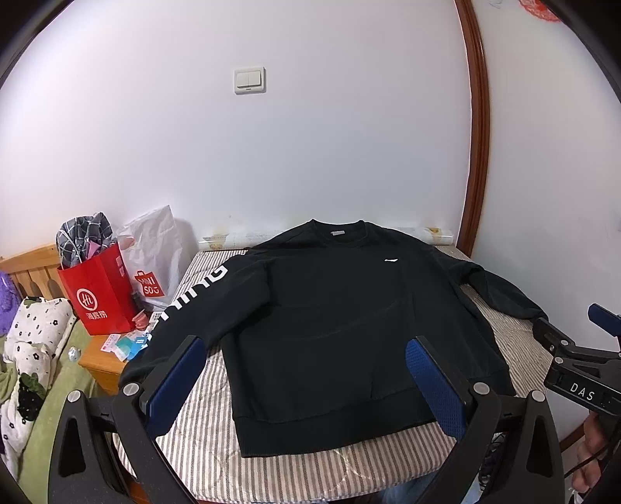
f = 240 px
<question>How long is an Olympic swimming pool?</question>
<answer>An Olympic swimming pool is 50 metres long.</answer>
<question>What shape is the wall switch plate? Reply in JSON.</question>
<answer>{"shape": "rectangle"}</answer>
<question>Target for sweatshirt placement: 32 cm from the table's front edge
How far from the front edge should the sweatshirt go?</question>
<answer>It should go 32 cm from the table's front edge.</answer>
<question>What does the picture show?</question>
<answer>A black sweatshirt lies spread on a striped surface between gripper arms, with shopping bags to the left and a pale wall behind.</answer>
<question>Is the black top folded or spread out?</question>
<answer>Spread out</answer>
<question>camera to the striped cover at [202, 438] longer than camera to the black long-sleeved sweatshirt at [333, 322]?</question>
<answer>no</answer>
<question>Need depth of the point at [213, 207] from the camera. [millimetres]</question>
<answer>685 millimeters</answer>
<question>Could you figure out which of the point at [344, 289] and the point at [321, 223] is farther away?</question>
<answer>the point at [321, 223]</answer>
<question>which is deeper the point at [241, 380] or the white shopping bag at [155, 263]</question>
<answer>the white shopping bag at [155, 263]</answer>
